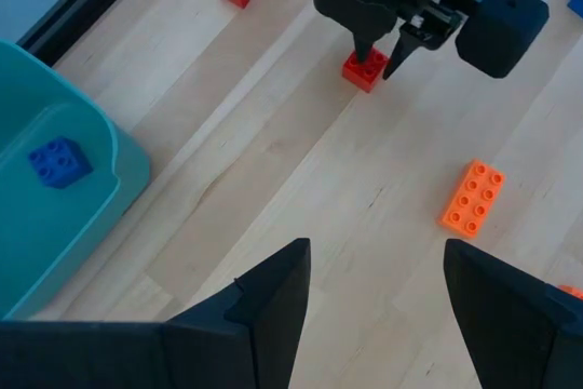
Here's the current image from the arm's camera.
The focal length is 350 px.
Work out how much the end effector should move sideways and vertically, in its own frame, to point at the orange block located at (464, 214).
9.5 centimetres to the right; 6.1 centimetres down

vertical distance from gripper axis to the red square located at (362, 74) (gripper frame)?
5.3 centimetres up

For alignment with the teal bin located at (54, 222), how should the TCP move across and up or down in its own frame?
26.3 centimetres to the left; 6.8 centimetres down

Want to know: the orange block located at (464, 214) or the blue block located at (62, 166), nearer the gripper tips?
The orange block

